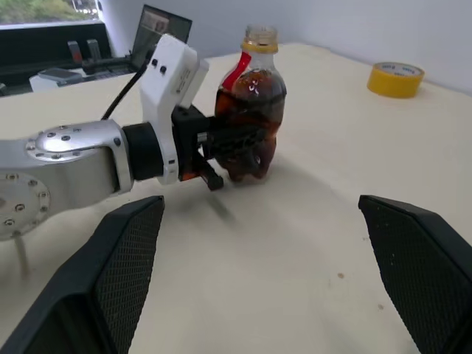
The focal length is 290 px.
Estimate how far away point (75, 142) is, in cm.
19.9
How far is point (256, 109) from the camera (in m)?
0.259
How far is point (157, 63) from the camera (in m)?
0.211
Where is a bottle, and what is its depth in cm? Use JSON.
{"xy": [251, 94], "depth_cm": 25.2}
